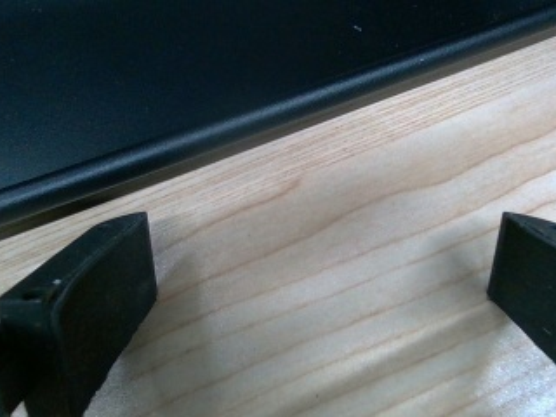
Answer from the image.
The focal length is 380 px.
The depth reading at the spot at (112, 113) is 18.7 centimetres.
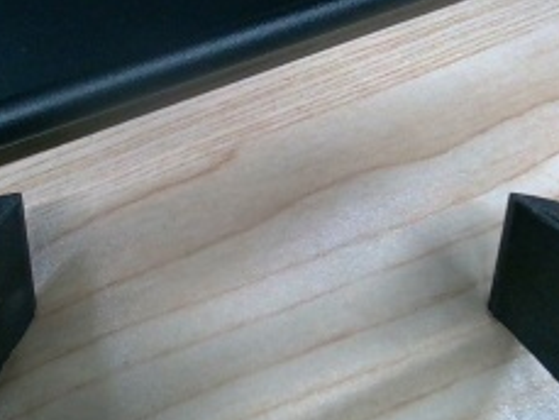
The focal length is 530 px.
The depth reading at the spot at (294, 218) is 17.6 centimetres.
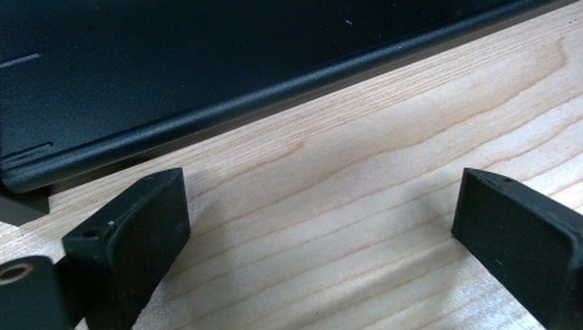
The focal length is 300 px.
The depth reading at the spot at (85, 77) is 19.1 centimetres.
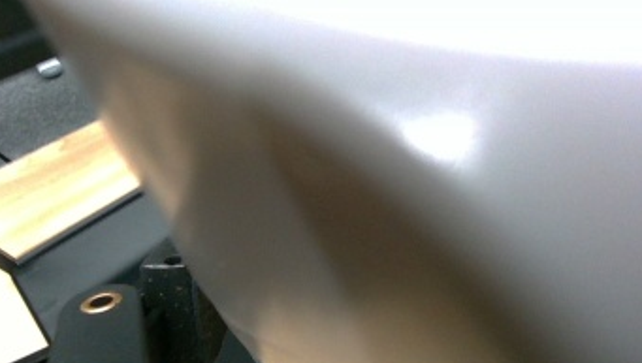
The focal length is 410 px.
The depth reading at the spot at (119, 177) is 39.7 centimetres.
